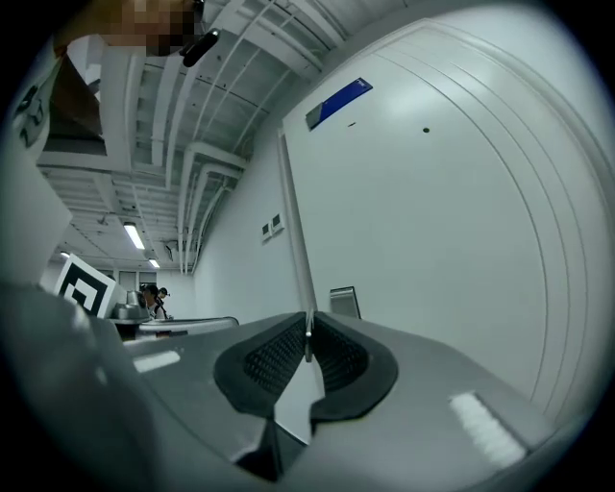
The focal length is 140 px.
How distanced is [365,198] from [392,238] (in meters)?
0.118

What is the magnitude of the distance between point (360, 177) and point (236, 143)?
115.5 centimetres

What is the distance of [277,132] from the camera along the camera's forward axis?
0.762 m

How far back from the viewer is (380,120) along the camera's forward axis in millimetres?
309

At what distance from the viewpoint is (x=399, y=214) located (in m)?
0.283

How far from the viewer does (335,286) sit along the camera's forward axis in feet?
1.203

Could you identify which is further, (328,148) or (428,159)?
(328,148)

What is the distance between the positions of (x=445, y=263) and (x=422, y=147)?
0.853ft

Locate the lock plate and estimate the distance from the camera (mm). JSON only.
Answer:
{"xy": [345, 300], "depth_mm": 339}

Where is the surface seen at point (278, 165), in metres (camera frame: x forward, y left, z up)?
(0.719, 0.182, 0.422)

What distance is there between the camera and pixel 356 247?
342 millimetres

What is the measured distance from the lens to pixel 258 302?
2.537 feet

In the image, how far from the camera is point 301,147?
497 millimetres

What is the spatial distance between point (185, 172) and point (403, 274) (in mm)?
1533

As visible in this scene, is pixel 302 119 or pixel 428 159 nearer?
pixel 428 159

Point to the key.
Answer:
(308, 336)

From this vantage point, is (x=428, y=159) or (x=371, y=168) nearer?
(x=428, y=159)

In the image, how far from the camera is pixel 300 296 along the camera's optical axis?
0.540 m

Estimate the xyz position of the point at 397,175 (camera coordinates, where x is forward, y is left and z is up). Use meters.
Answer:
(0.287, -0.195, 0.157)
